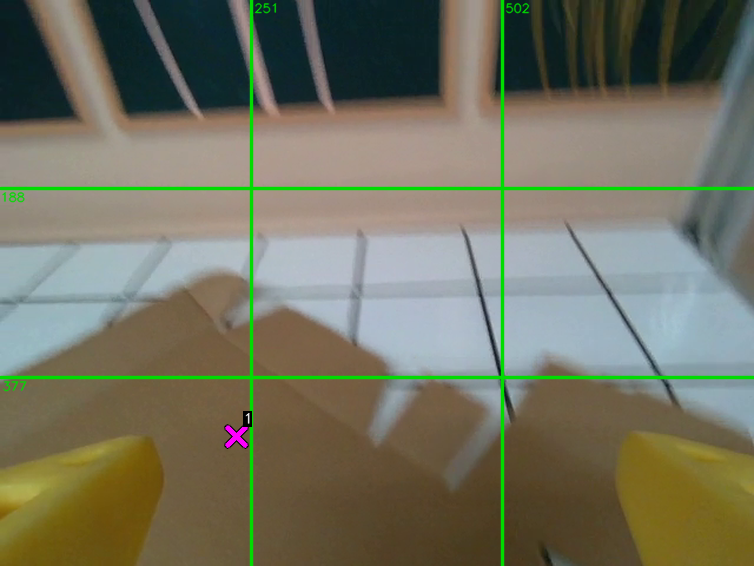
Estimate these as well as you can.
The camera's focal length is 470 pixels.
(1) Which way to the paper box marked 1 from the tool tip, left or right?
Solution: left
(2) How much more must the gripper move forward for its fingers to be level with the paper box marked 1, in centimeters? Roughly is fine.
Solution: 14 cm
